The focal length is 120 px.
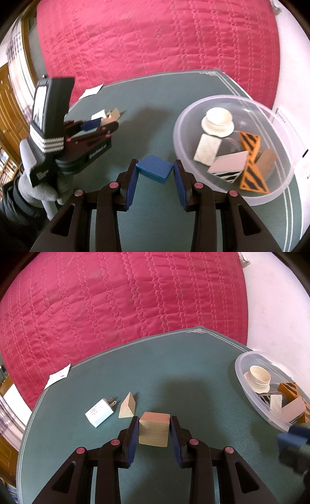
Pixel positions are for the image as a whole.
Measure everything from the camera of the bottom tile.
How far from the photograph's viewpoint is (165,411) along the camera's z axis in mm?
179

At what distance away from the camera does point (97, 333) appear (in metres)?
0.43

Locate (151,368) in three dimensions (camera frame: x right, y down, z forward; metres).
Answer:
(-0.011, -0.047, 0.278)

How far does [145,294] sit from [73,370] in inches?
16.99

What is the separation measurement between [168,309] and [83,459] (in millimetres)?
577

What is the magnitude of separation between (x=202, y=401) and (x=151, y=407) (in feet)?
0.27

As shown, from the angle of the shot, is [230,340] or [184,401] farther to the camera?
[230,340]

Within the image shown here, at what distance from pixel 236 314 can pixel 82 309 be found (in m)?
0.86

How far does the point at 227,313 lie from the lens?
0.52 metres

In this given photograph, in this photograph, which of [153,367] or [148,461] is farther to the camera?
[153,367]

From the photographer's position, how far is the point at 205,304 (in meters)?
0.47

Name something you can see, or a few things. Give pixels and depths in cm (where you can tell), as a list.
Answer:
- quilted crimson bedspread (116,300): 37.6 cm
- wooden triangular prism (128,406): 17.1 cm
- pale wooden cube (153,429): 11.1 cm
- white plug adapter (99,413): 17.2 cm
- white wall (281,310)
- paper slip (58,376): 37.5 cm

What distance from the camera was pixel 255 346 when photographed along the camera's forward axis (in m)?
0.64

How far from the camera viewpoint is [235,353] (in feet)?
0.90

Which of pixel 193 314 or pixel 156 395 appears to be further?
pixel 193 314

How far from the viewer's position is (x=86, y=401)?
9.18 inches

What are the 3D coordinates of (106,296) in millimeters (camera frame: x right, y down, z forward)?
(-202, -379, 350)

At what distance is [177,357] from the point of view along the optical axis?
29.5 centimetres
